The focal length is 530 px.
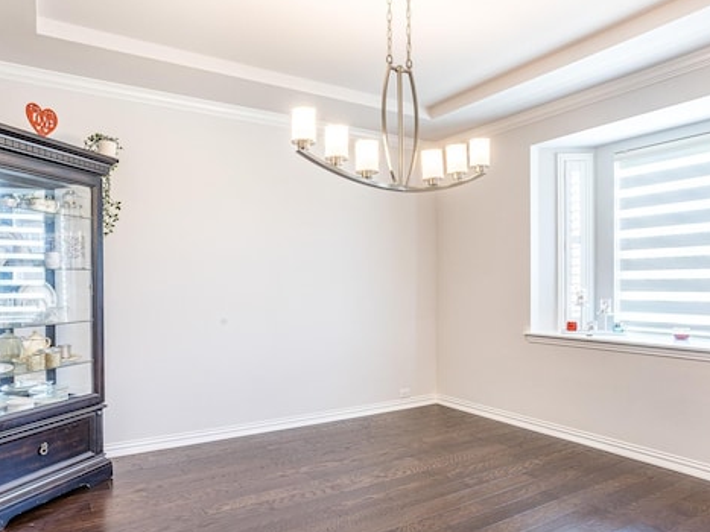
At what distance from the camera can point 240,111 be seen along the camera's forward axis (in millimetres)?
4315

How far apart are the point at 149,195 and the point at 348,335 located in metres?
2.13

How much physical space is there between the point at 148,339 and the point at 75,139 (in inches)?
59.6

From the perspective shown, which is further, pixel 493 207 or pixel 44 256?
pixel 493 207

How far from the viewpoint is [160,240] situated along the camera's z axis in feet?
13.0

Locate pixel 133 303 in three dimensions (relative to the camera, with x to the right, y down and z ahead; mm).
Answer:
(-1616, 269, 3837)

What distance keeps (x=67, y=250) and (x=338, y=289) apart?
230 cm

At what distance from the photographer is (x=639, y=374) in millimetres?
3834

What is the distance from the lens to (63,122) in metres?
3.61

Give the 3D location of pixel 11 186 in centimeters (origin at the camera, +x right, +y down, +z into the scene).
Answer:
(-192, -45, 292)

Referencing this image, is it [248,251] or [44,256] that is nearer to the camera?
[44,256]

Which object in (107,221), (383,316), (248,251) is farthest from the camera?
(383,316)

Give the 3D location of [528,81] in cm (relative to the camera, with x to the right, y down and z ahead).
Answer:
(124, -133, 385)

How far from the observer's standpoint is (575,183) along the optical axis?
4663mm

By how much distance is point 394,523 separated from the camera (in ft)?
9.21

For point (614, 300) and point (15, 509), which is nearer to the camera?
point (15, 509)

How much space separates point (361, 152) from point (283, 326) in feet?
7.31

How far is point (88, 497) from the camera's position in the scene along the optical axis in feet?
10.1

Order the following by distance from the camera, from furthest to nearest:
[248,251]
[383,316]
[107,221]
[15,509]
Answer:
[383,316] > [248,251] > [107,221] > [15,509]

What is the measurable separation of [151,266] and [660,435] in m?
3.75

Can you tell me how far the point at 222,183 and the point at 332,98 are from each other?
1.10 metres

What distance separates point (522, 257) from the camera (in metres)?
4.65

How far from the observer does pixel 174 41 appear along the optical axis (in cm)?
334
